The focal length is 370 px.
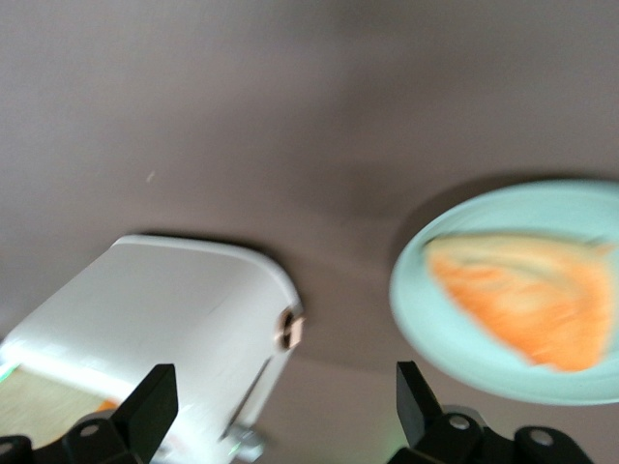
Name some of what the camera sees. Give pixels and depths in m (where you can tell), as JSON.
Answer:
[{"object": "toaster button", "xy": [247, 448]}, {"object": "plate", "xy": [426, 320], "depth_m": 0.319}]

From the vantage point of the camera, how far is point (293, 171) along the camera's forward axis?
0.297 m

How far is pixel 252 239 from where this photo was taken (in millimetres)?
356

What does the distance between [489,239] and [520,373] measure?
13.7 centimetres

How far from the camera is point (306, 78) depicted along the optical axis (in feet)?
0.827

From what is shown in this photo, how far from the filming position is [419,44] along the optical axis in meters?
0.216

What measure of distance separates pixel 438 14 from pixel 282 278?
238 millimetres

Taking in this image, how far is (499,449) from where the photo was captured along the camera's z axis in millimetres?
92

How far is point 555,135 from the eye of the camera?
0.216 m

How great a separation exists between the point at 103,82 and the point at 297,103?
182 mm

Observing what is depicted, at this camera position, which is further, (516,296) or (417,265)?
(417,265)

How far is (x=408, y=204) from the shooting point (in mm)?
277

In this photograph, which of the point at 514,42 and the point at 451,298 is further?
the point at 451,298

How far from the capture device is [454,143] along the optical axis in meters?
0.240

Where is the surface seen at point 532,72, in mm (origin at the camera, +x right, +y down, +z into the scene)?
(121, -89, 204)

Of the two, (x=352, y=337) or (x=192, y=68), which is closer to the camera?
(x=192, y=68)

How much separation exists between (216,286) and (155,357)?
0.243ft

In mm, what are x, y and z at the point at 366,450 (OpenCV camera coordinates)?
(73, 303, 513)
